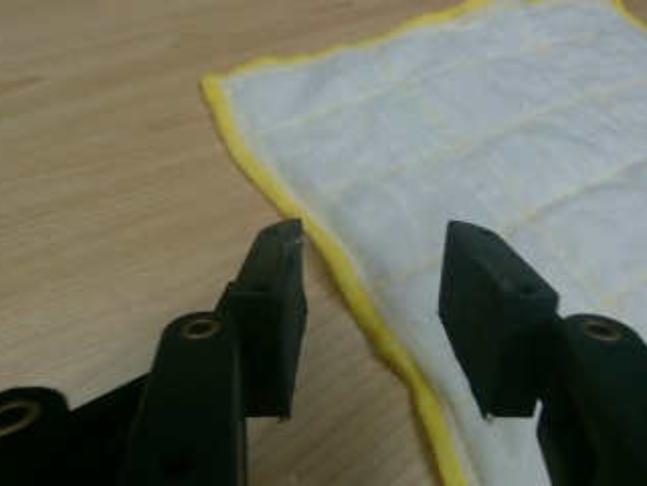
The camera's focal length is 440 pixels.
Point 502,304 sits eight centimetres from the camera.
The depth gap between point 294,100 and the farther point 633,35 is six centimetres.
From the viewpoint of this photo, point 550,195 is nineteen centimetres away.
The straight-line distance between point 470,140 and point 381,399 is thirteen centimetres.
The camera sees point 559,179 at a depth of twenty centimetres.
